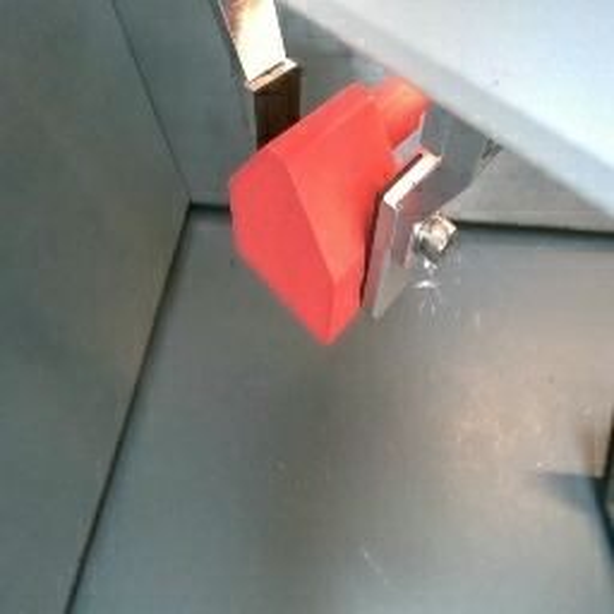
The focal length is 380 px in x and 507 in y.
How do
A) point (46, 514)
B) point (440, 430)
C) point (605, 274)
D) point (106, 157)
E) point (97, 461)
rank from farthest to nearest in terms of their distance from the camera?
point (605, 274), point (106, 157), point (440, 430), point (97, 461), point (46, 514)

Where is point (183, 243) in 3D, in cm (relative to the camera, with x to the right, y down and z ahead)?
(-8.6, -3.7, 27.7)

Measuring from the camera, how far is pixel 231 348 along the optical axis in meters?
0.23

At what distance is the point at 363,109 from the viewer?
5.41 inches

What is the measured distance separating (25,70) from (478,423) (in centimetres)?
29.4

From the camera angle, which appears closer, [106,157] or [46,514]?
[46,514]

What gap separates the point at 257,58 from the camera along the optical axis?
5.73 inches

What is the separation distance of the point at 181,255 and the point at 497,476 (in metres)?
0.23

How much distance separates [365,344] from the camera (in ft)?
0.77

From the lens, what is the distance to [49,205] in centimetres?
20.0

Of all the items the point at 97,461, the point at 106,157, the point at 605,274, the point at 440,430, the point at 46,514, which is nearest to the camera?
the point at 46,514

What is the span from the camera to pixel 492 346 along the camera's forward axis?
0.23 meters

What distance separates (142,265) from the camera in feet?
0.78

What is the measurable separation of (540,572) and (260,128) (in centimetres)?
19.8

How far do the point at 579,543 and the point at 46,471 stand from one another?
0.828 feet

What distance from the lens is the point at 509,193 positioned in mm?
270

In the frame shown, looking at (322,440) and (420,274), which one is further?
(420,274)

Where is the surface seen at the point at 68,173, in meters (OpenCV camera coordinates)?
(-0.133, -0.058, 0.213)

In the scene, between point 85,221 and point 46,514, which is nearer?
point 46,514

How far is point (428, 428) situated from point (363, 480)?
0.04 metres

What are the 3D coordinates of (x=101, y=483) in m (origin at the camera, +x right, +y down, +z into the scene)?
(-0.099, 0.065, 0.186)

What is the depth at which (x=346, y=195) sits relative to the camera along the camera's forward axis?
0.434ft

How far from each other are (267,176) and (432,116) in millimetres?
55
